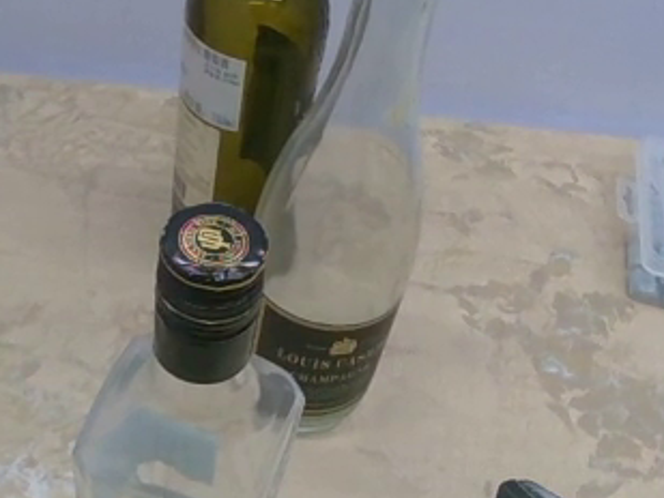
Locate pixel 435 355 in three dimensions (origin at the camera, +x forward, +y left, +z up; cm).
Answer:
(58.9, -6.4, -6.8)

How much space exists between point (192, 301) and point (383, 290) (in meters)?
0.22

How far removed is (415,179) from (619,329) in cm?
27.2

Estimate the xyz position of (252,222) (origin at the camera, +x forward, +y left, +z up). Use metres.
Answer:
(0.249, 0.022, 0.007)

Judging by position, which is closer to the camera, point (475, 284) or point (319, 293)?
point (319, 293)

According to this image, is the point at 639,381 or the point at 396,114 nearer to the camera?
the point at 396,114

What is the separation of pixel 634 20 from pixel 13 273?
1.577 ft

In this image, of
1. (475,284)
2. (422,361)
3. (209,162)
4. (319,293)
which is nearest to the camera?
(319,293)

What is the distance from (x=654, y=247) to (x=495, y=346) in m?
0.14

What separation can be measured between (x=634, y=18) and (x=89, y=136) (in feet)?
1.34

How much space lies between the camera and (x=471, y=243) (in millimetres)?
664

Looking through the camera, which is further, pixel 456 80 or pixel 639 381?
pixel 456 80

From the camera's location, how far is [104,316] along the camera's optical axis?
0.56 m

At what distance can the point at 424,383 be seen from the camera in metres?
0.57

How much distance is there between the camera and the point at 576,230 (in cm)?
69.2

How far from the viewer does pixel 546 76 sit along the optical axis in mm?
745

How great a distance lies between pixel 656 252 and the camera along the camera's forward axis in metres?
0.64

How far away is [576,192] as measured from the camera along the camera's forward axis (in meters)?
0.72

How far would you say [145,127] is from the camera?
0.69 metres

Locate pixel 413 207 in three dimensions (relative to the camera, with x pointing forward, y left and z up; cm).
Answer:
(43.3, -3.7, 1.8)

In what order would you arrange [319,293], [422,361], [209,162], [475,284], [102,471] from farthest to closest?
[475,284] → [422,361] → [209,162] → [319,293] → [102,471]

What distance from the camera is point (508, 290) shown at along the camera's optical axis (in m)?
0.64

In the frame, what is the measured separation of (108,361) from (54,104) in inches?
9.43
